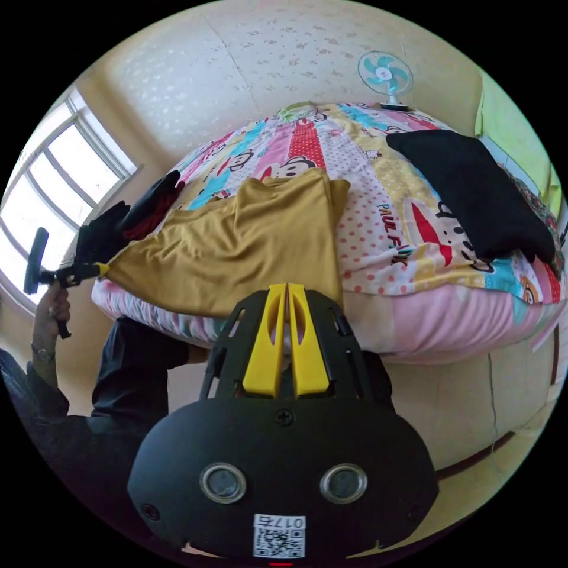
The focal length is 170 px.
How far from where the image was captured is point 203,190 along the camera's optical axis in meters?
0.535

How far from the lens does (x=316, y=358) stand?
0.229ft

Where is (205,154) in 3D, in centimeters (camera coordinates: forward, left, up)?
(90.1, 59.0, 98.9)

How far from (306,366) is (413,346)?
18.8 centimetres

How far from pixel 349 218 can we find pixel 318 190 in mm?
68

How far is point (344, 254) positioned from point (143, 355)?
59.5 cm

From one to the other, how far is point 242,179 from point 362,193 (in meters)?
0.392

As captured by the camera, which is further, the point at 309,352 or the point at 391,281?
the point at 391,281

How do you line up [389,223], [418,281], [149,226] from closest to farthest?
[418,281] → [389,223] → [149,226]

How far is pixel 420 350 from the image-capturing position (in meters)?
0.170

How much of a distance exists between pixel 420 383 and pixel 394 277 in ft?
2.393

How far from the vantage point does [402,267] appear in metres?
0.179

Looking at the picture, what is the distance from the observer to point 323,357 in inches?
2.75

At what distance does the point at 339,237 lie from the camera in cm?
23.6

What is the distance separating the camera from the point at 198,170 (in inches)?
28.31

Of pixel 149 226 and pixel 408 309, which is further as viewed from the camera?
pixel 149 226

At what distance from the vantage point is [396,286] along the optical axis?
0.178 meters

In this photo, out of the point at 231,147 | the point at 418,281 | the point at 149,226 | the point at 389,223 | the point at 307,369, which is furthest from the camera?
the point at 231,147

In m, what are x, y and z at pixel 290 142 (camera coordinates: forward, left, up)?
(0.511, -0.020, 0.586)

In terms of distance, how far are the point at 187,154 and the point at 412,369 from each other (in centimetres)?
254.4

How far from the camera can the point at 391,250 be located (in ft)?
0.606

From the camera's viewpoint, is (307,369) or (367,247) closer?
(307,369)

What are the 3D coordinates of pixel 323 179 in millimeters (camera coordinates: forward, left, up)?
(254, -67, 195)
